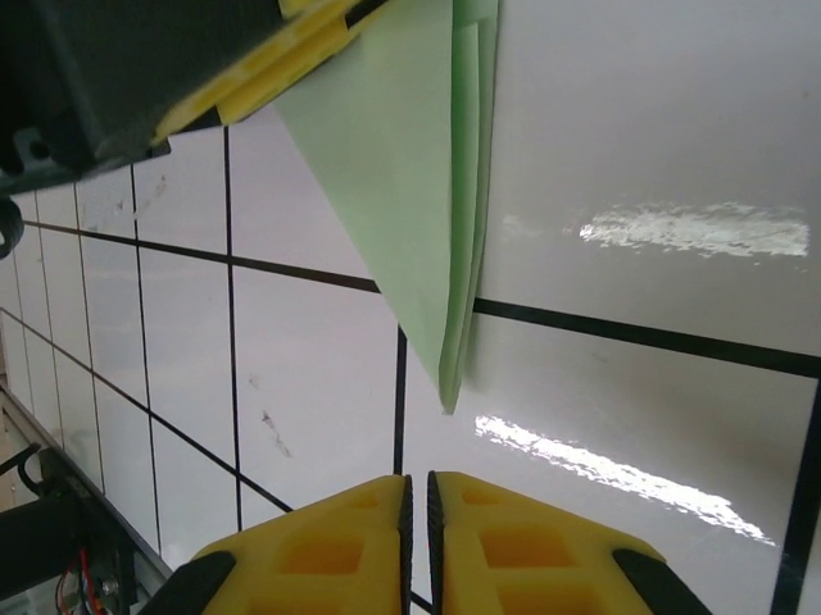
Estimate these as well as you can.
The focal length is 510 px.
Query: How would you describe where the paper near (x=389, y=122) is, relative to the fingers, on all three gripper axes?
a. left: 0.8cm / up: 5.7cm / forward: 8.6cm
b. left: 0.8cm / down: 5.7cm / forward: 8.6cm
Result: a. left: 0.8cm / up: 5.7cm / forward: 8.6cm
